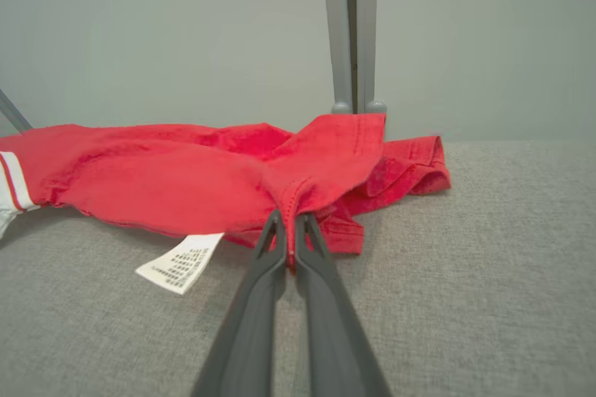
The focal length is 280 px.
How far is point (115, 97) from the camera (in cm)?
69.0
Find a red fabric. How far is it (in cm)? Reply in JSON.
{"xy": [176, 179], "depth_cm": 18.8}
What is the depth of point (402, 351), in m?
0.132
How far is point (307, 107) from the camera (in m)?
0.604
